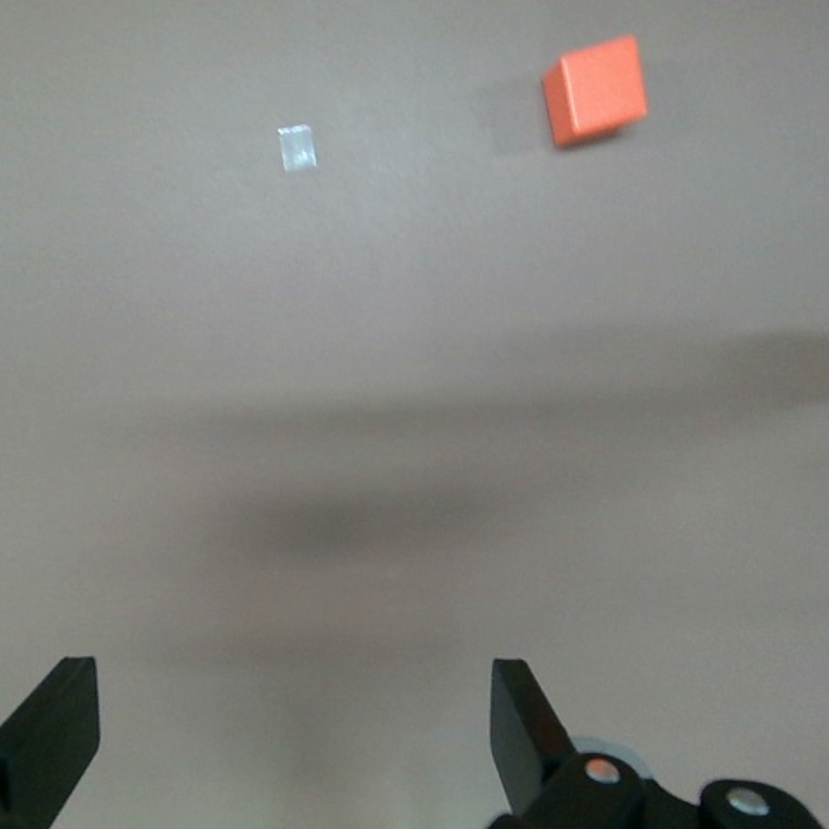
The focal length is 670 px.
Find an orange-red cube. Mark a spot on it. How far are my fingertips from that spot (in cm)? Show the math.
Where the fingertips would meet: pixel (296, 675), depth ≈ 16.4 cm
Orange-red cube: pixel (596, 95), depth ≈ 43.8 cm
Forward = object depth - fingertip depth = 43.8 - 16.4 = 27.4 cm
Right of the fingertips ≈ 18.0 cm
Down from the fingertips ≈ -27.7 cm
Distance = √(forward² + right² + down²) = √(27.4² + 18.0² + (-27.7)²) = 42.9 cm
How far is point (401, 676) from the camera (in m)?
0.596
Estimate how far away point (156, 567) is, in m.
0.582
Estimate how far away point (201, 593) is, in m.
0.586
